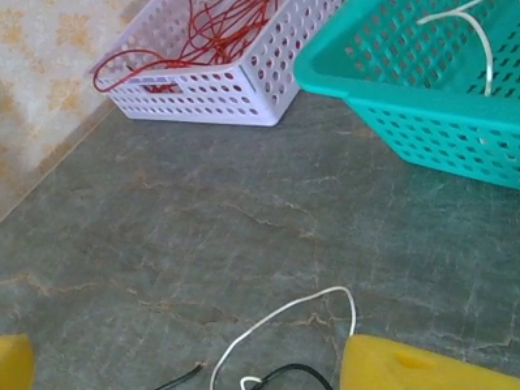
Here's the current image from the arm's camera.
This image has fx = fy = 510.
distance camera to the teal basket seen at <432, 71>: 377 mm
the white basket seen at <252, 90> depth (from camera): 441 mm
required lateral move for the white basket seen at <252, 90>: Right
